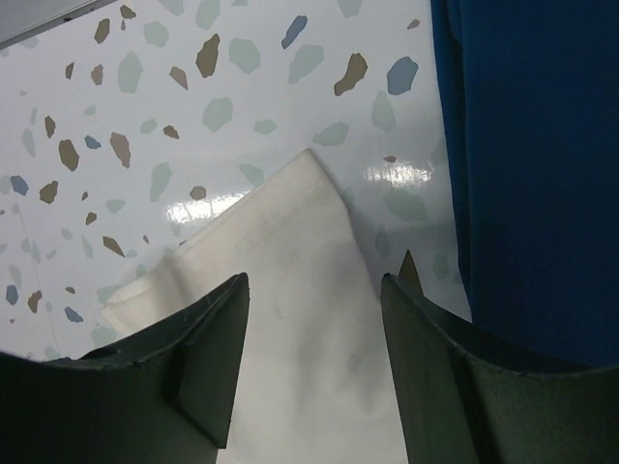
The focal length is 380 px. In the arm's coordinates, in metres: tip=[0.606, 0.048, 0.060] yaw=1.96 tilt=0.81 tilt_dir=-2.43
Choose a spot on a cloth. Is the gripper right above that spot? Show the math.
Cloth: at (314, 403)
Spot straight below the gripper: (339, 265)
Offset right in the picture: about -0.015 m
Offset up in the picture: about -0.078 m
Picture right, in the arm's axes = (cos(yaw), sin(yaw)) = (cos(1.96), sin(1.96)) = (-0.379, 0.925)
Picture up, in the arm's axes = (-sin(yaw), cos(yaw)) = (-0.925, -0.379)
Move = offset right * picture right + offset up * picture up = -0.015 * (-0.379, 0.925) + (-0.078) * (-0.925, -0.379) = (0.078, 0.016) m
New position = tip + move = (0.606, 0.048) + (0.078, 0.016) = (0.684, 0.064) m
Distance to move = sqrt(0.078^2 + 0.016^2) = 0.080 m
Lined up (within 0.02 m)? 0.080 >= 0.02, so no
